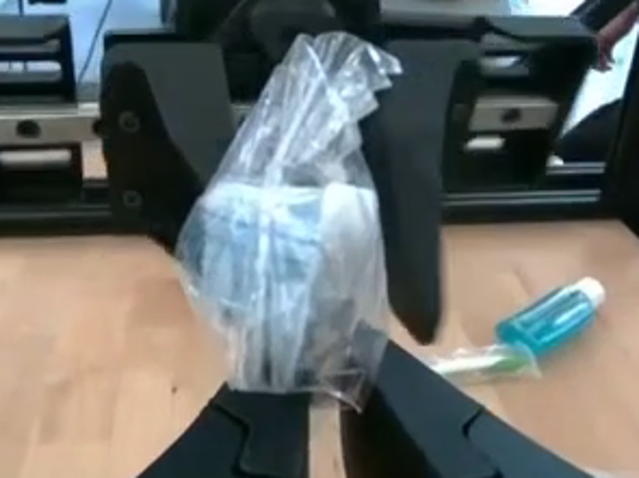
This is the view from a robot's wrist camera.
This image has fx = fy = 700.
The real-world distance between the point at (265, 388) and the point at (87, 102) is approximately 0.130 meters.
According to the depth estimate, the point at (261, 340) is 0.086 meters from the camera.
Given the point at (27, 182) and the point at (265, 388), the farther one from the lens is the point at (27, 182).
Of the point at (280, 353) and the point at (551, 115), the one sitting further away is the point at (551, 115).
